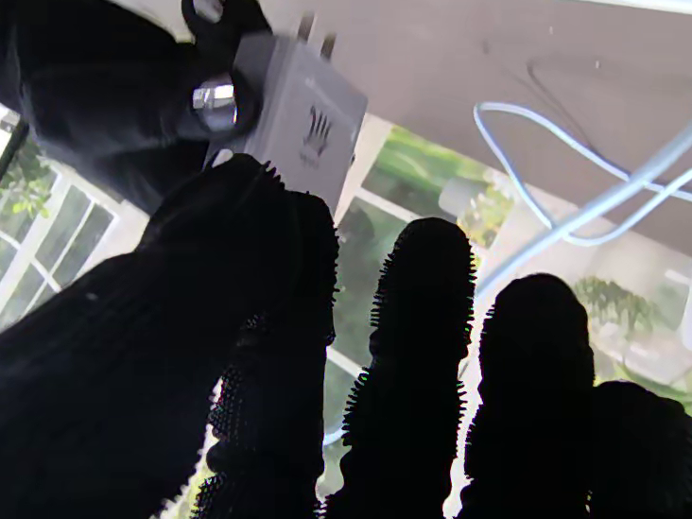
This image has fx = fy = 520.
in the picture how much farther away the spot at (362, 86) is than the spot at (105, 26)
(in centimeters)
40.8 cm.

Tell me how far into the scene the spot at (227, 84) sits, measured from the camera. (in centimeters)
Depth: 16.0 cm.

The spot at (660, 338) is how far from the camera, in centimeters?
It's 49.6 cm away.

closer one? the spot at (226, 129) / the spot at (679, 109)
Should be the spot at (226, 129).

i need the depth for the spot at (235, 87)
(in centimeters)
Looks like 16.1 cm.

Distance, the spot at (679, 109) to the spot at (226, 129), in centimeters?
Just about 25.7 cm.

